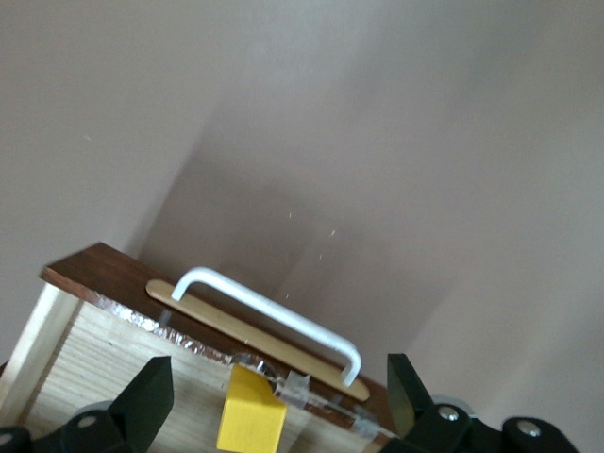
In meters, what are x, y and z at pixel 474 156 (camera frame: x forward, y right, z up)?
(0.416, 0.194, 0.082)

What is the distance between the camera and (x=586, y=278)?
45.9 centimetres

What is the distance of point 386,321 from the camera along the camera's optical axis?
0.460 m

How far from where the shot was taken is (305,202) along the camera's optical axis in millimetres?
420

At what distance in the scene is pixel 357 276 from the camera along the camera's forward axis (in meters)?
0.444

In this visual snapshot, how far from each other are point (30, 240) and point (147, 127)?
192 mm

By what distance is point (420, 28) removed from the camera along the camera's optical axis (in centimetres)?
38.3

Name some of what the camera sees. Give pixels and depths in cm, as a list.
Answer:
- block [251,424]: 28.8 cm
- tray floor [113,364]: 32.5 cm
- handle [274,316]: 29.2 cm

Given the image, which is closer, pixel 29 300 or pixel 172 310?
pixel 172 310

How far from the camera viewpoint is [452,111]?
40.4 centimetres

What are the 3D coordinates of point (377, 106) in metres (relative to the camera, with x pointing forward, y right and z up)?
(0.399, 0.079, 0.133)

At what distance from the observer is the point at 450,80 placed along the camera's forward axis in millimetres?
396

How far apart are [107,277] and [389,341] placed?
34.1cm

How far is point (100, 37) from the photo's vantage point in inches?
14.62

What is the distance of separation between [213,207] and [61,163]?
0.563 ft

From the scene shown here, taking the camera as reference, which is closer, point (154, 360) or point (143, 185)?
point (154, 360)
